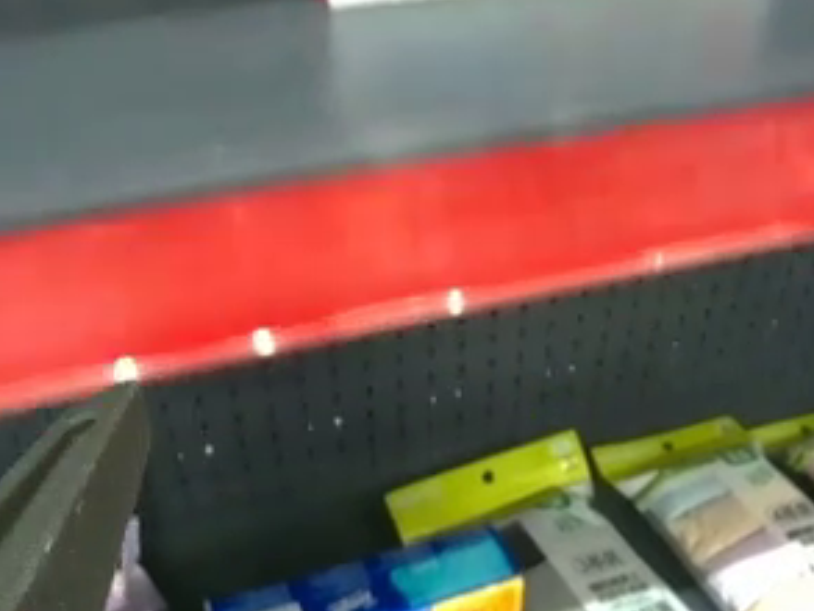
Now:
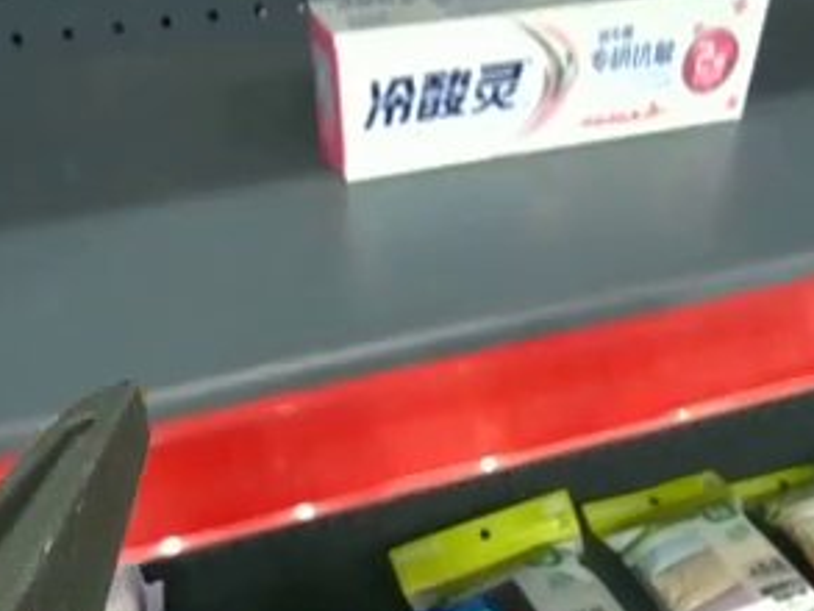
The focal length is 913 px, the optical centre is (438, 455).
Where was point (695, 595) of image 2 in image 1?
[715, 540]
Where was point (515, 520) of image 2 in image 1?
[520, 463]
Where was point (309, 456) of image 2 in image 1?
[270, 273]
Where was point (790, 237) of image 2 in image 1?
out of view
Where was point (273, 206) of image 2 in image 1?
[247, 27]
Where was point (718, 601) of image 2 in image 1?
[740, 545]
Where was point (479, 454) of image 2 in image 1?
[487, 282]
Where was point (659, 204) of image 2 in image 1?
[695, 21]
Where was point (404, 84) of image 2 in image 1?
out of view
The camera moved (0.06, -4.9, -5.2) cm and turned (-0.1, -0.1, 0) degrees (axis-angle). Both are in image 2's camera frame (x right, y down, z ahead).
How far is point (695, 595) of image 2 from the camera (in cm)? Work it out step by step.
Match in image 1: (715, 540)
Lens distortion: small
With the camera's turn undone = (715, 540) rotated by (0.1, 0.1, 0) degrees = (717, 538)
Shift in y = 538 - 595 = -57 px
Pixels from centre = 538 - 455 = 83 px
Depth = (focal length × move down - pixels from centre × move ahead) / shift = (913 × (-4.9) - 83 × (-5.2)) / (-57) = (-4473.7 - (-431.6)) / (-57) = -4042.1 / (-57) = 70.9 cm
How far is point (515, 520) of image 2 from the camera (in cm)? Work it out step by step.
Match in image 1: (520, 463)
Lens distortion: small
With the camera's turn undone = (520, 463) rotated by (0.1, 0.1, 0) degrees = (522, 461)
Shift in y = 461 - 520 = -59 px
Pixels from centre = 461 - 455 = 6 px
Depth = (focal length × move down - pixels from centre × move ahead) / shift = (913 × (-4.9) - 6 × (-5.2)) / (-59) = (-4473.7 - (-31.2)) / (-59) = -4442.5 / (-59) = 75.3 cm
